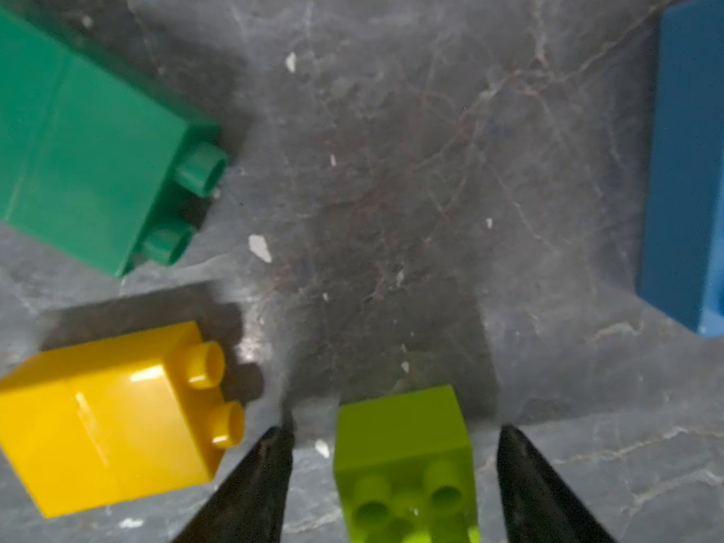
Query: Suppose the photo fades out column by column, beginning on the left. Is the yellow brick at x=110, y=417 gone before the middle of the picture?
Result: Yes.
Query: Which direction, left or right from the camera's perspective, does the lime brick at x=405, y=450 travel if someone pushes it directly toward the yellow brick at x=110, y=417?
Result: Left.
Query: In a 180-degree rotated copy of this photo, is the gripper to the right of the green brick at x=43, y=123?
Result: No.
